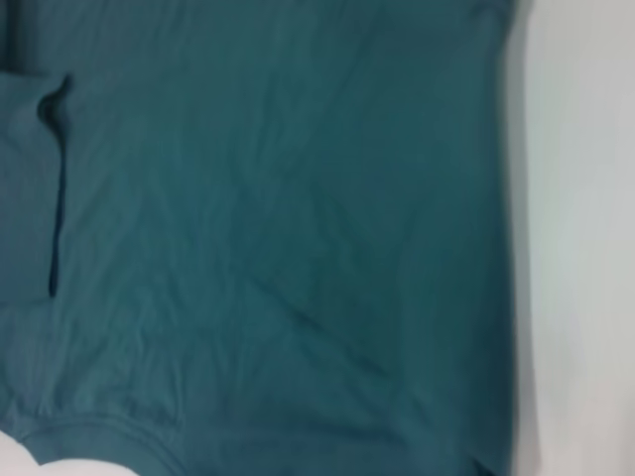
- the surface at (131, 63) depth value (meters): 0.429
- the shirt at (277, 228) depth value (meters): 0.325
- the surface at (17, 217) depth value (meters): 0.475
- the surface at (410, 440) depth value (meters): 0.260
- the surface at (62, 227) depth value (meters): 0.442
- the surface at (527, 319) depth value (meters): 0.244
